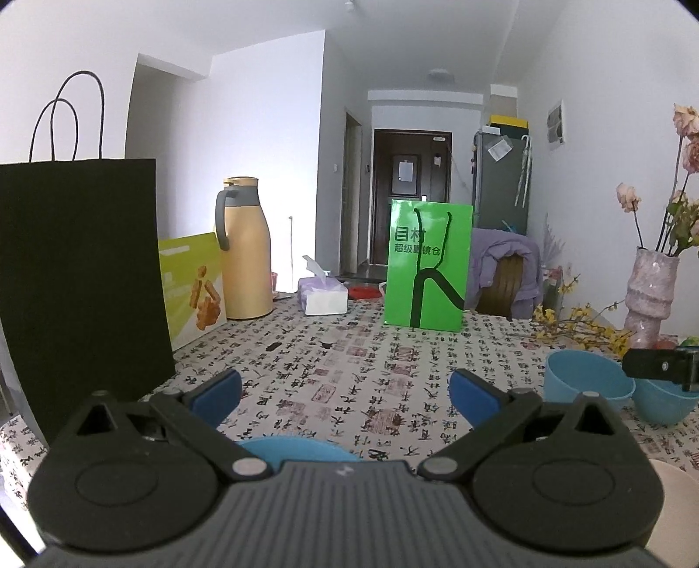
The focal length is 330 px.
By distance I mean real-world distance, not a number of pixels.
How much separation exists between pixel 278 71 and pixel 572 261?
10.512 ft

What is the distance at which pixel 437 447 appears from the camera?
1.181 ft

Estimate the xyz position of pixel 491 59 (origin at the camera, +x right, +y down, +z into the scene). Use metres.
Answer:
(1.608, -2.562, 2.670)

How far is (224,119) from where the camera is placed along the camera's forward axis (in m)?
3.082

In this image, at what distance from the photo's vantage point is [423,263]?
2.335ft

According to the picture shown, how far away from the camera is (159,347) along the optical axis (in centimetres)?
44.8

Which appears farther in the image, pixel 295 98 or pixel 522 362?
pixel 295 98

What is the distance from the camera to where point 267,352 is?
0.598 meters

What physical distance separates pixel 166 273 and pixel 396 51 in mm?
3727

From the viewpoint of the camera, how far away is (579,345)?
2.019 feet

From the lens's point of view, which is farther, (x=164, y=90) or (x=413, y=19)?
(x=164, y=90)

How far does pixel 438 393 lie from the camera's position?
0.480 meters

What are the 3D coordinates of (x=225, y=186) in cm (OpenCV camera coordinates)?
(-28.0, -24.2, 69.4)

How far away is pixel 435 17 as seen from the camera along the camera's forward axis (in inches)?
81.59

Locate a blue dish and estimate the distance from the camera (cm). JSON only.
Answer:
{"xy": [302, 450], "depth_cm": 26.5}

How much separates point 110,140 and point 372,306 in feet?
9.115

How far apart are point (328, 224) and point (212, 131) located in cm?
174.1

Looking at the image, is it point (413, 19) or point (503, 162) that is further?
point (503, 162)
